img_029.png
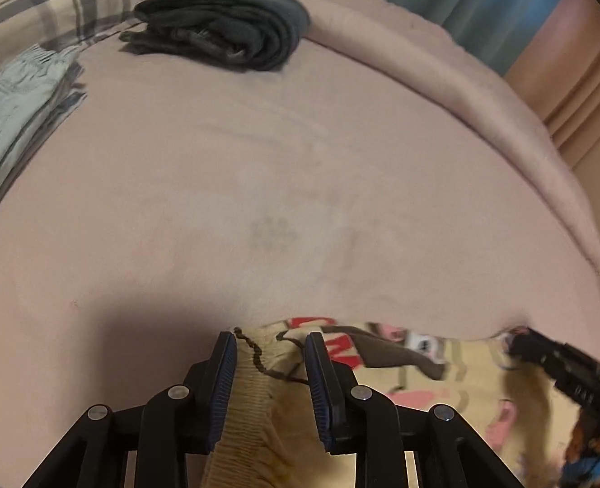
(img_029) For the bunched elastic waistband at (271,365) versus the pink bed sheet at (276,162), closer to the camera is the bunched elastic waistband.
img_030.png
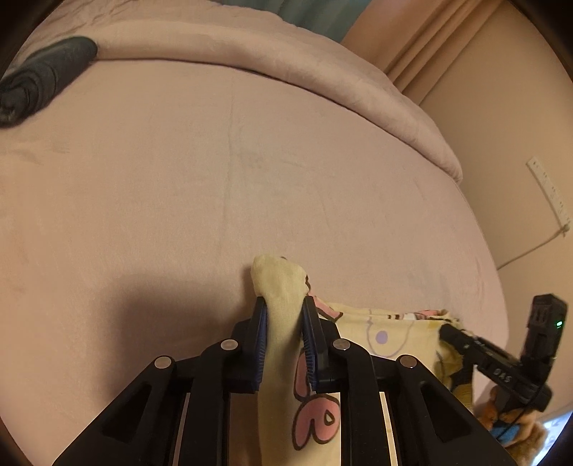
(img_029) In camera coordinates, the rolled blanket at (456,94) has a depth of 0.42m.
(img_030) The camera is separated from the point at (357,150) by 0.35m.
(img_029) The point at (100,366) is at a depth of 0.11m.
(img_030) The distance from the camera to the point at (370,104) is 0.44m.
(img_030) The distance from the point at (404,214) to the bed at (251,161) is 0.25m.
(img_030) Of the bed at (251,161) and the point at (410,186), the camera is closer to the bed at (251,161).
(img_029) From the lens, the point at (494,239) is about 0.29m away.
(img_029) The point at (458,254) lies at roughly 0.24m from the camera.
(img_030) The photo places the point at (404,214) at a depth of 0.31m.
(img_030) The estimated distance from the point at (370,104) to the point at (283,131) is 0.33m.
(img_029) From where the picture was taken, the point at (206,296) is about 0.15m away.
